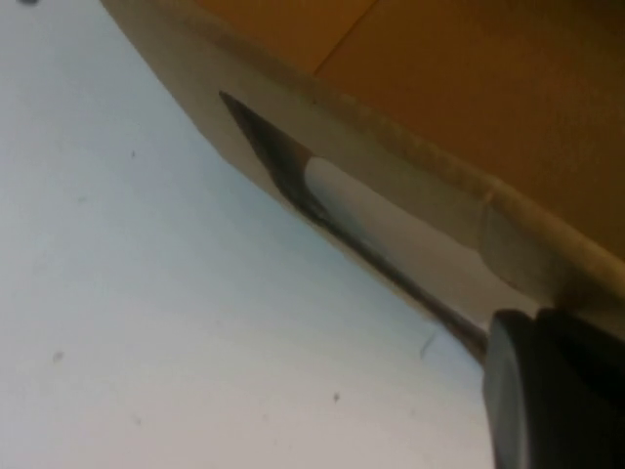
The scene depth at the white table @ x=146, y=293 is 425 millimeters.
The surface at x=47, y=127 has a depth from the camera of 505 millimeters.
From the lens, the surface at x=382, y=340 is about 379 millimeters away.
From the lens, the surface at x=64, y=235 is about 458 millimeters away.
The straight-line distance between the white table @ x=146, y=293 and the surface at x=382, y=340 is 172 millimeters.
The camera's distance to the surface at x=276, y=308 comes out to 401 millimeters.
